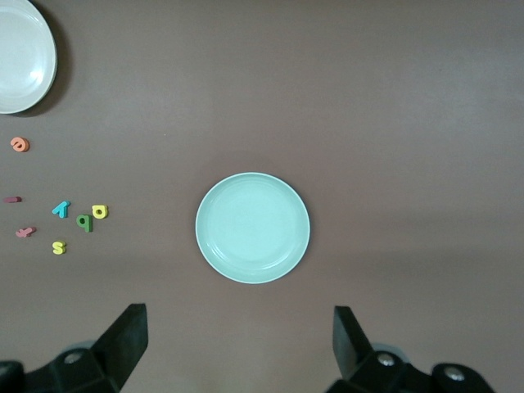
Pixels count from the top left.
**Width of the blue plate greater than 30 cm?
[A] Yes
[B] No**
[B] No

